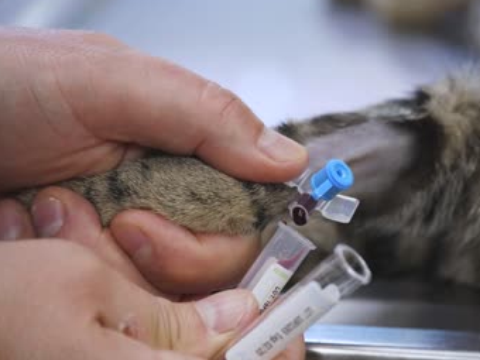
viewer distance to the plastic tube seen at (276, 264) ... 0.348 meters
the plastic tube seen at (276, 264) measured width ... 0.010 meters
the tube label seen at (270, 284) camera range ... 0.345 meters
